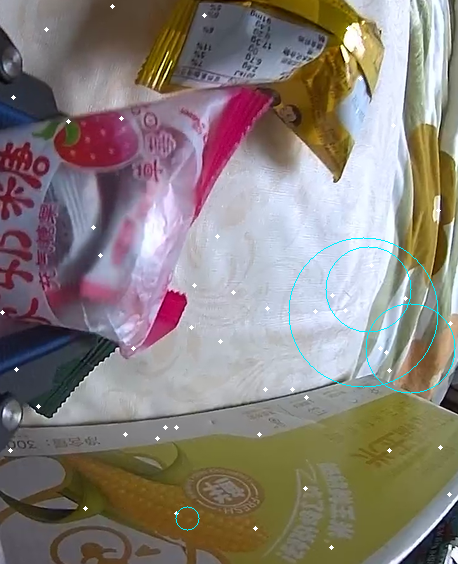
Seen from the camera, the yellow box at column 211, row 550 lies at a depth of 3.8 in.
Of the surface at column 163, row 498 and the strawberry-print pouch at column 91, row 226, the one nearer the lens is the strawberry-print pouch at column 91, row 226.
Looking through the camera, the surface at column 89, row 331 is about 3.6 in away.
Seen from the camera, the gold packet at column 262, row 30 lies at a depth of 3.9 in.
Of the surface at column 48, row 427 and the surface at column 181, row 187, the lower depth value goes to the surface at column 181, row 187.
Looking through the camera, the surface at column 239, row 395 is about 8.2 in away.
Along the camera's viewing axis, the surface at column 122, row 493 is 4.6 in out.
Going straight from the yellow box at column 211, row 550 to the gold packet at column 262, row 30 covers 6.3 in.
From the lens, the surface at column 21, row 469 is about 4.4 in away.
